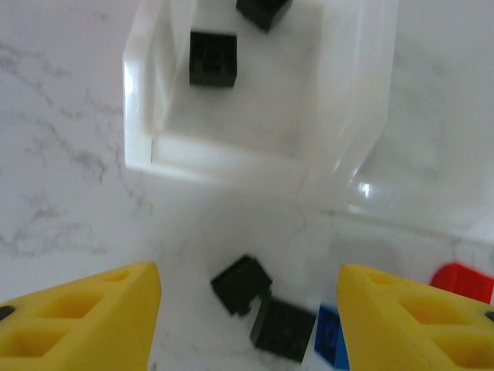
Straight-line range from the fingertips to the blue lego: 130 mm.
